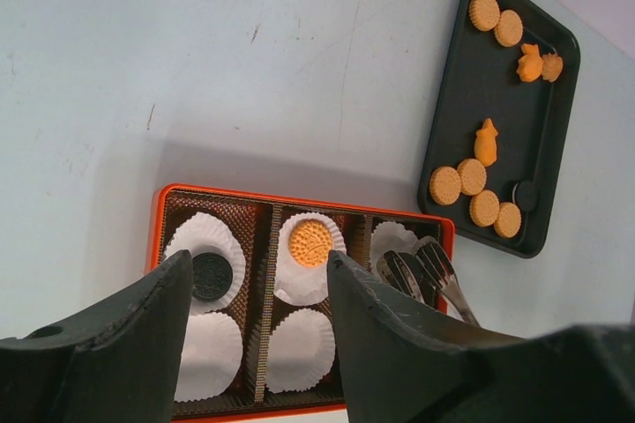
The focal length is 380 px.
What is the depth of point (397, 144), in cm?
46.0
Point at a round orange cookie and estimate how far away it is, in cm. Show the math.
Pixel: (311, 241)
Edge pixels: (302, 264), (318, 221)
Apparent size = √((318 - 302)² + (264 - 221)²) = 46 px
Physical size ≈ 4.8 cm
Depth = focal length · physical size / apparent size = 380 · 4.8 / 46 = 39.7 cm
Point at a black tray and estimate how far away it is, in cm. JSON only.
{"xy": [482, 88], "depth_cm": 51.4}
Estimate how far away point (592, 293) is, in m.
0.61
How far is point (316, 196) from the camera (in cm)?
41.9
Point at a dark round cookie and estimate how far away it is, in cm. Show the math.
Pixel: (212, 269)
Edge pixels: (212, 253), (212, 300)
Apparent size = 300 - 253 = 47 px
Physical size ≈ 4.5 cm
Depth = focal length · physical size / apparent size = 380 · 4.5 / 47 = 36.4 cm
